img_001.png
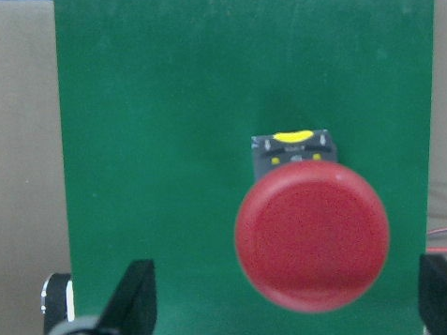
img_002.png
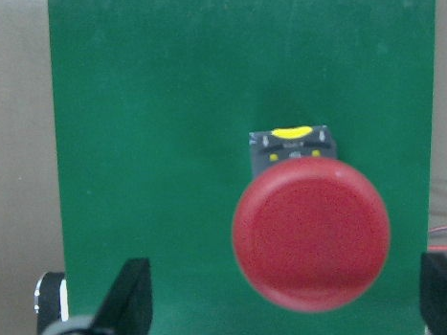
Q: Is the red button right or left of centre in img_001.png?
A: right
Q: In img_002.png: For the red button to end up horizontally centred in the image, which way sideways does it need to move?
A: left
